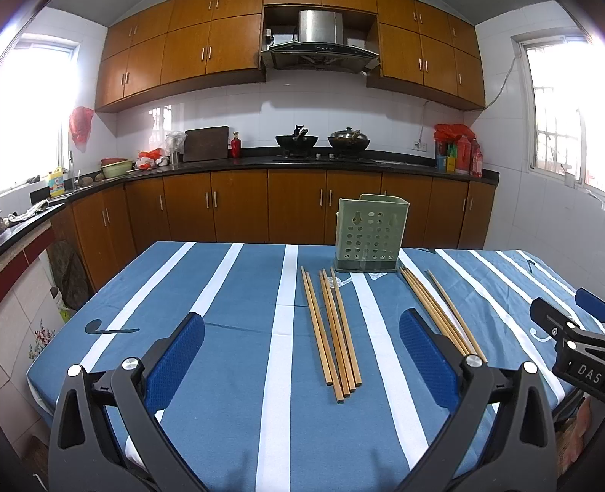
depth offset the surface at (188, 164) relative to the surface at (408, 328): 1533 millimetres
the surface at (376, 251) depth beyond the surface at (115, 322): 174 millimetres
the surface at (303, 119) distance to camera: 1832 millimetres
farther item, the surface at (474, 296) vs the surface at (205, 74): The surface at (205, 74)
est. distance the surface at (188, 164) to the surface at (303, 119): 1031 millimetres
